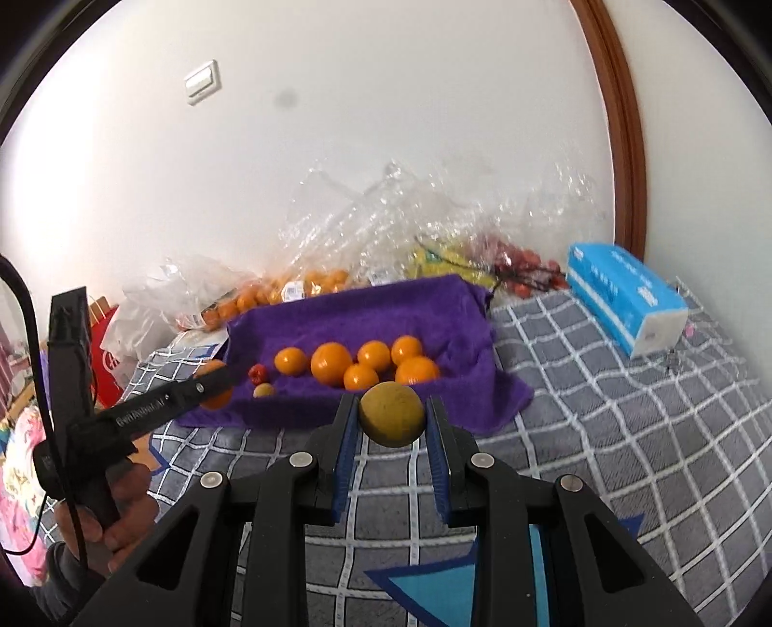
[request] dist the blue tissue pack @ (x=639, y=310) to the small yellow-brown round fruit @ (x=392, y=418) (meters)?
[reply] Estimated: 0.255 m.
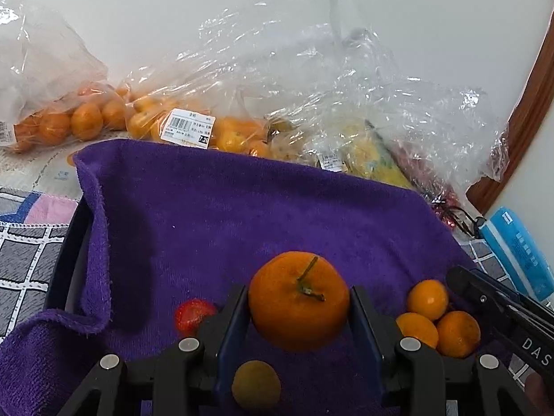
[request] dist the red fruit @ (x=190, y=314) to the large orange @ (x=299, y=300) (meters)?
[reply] Estimated: 0.059 m.
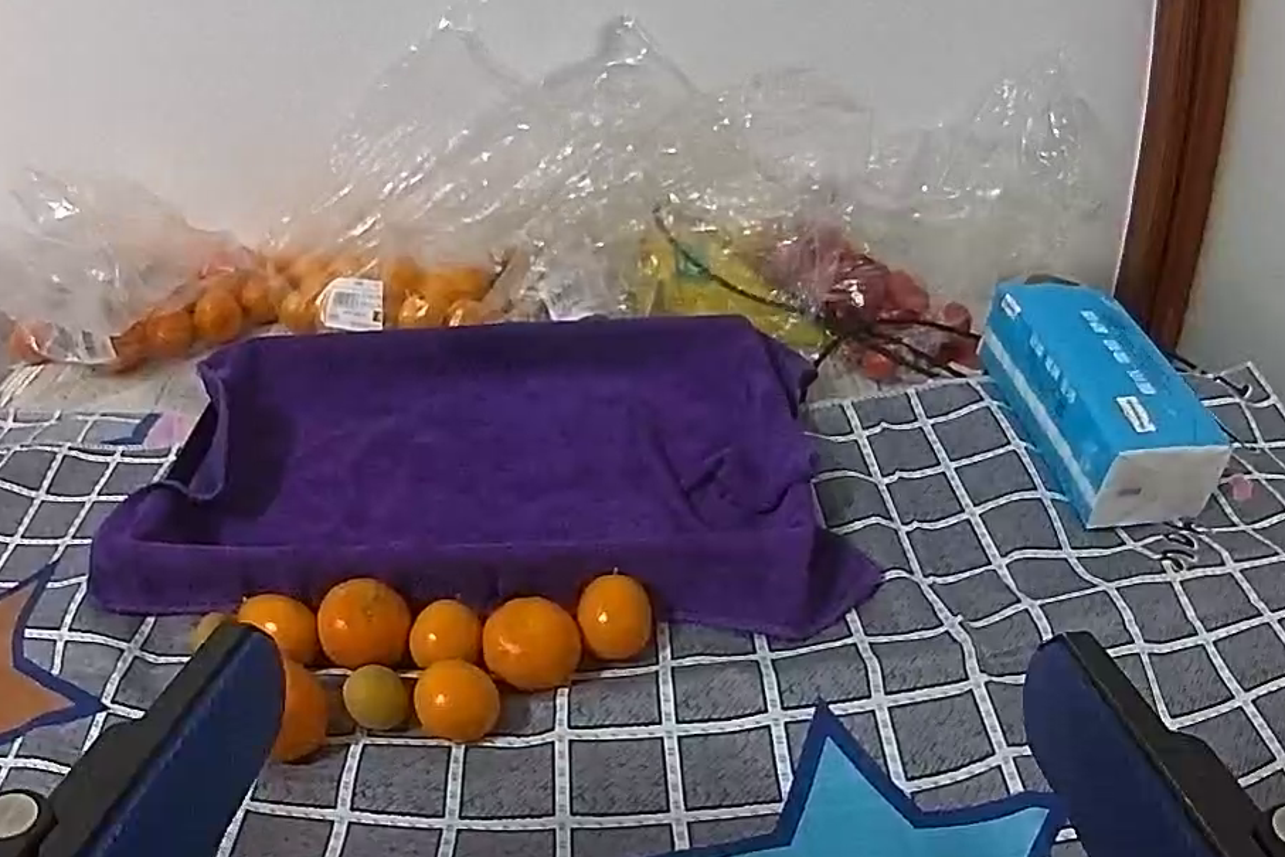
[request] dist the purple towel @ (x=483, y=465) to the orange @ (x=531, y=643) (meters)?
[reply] Estimated: 0.155 m.
